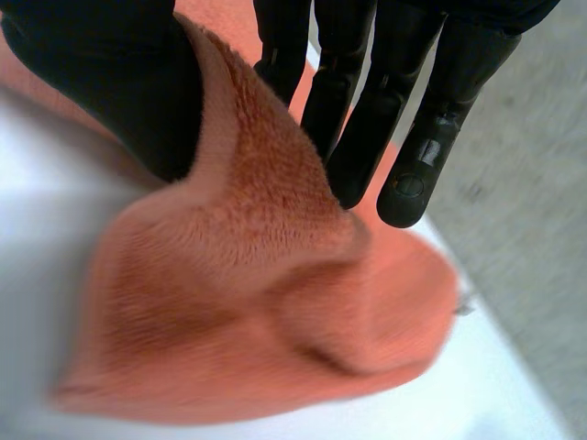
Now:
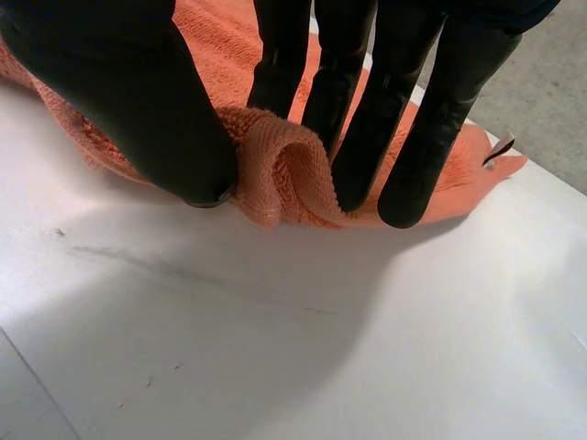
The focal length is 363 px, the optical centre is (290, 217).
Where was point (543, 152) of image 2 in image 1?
[490, 294]
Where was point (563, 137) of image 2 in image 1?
[511, 289]
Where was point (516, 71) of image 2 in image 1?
[493, 213]
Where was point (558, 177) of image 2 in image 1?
[494, 321]
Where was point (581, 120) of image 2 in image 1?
[531, 281]
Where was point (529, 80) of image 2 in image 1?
[501, 226]
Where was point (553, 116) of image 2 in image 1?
[509, 267]
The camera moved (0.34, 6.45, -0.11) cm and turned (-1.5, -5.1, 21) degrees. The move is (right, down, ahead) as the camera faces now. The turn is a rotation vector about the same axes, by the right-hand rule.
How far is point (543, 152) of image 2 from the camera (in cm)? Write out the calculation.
In image 1: (490, 294)
Lens distortion: small
Without the rotation = (490, 294) rotated by (1.5, 5.1, -21) degrees = (547, 202)
Shift in y = 202 - 152 = 50 px
Pixels from centre = 202 - 217 = -15 px
Depth = (focal length * move down - pixels from centre * move ahead) / shift = (363 * 6.45 - (-15) * (-0.11)) / 50 = (2341.35 - 1.65) / 50 = 2339.7 / 50 = 46.8 cm
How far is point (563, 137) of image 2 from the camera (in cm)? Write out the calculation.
In image 1: (511, 289)
Lens distortion: small
Without the rotation = (511, 289) rotated by (1.5, 5.1, -21) degrees = (567, 189)
Shift in y = 189 - 137 = 52 px
Pixels from centre = 189 - 217 = -28 px
Depth = (focal length * move down - pixels from centre * move ahead) / shift = (363 * 6.45 - (-28) * (-0.11)) / 52 = (2341.35 - 3.08) / 52 = 2338.27 / 52 = 45.0 cm
